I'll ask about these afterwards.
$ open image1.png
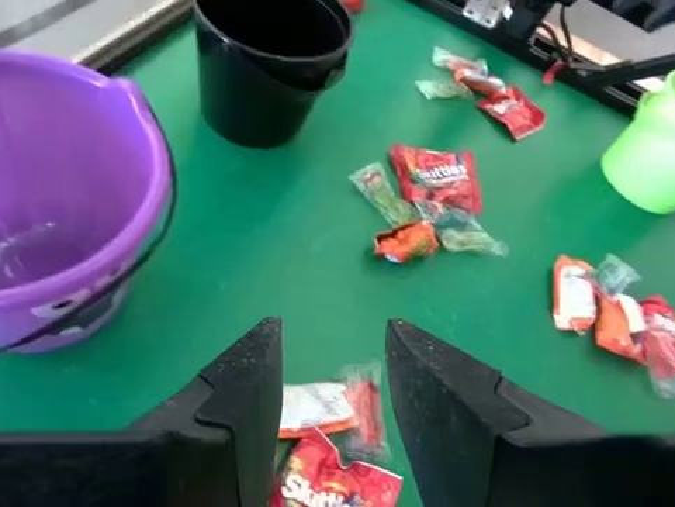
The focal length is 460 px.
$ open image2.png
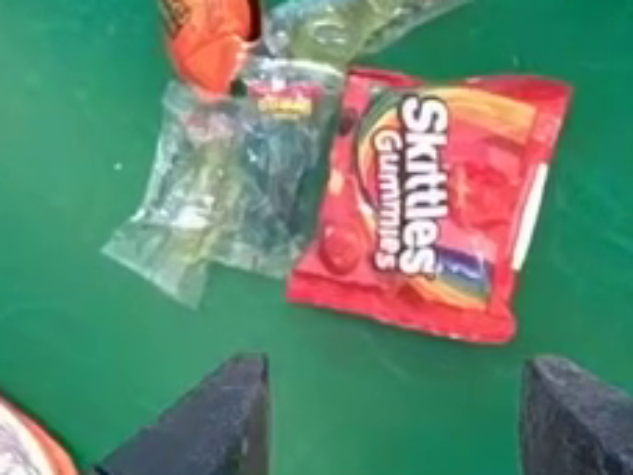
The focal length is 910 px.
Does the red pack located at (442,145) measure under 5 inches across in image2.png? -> yes
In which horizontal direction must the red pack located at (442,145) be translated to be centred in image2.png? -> left
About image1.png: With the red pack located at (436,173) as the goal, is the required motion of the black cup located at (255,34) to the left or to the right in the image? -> right
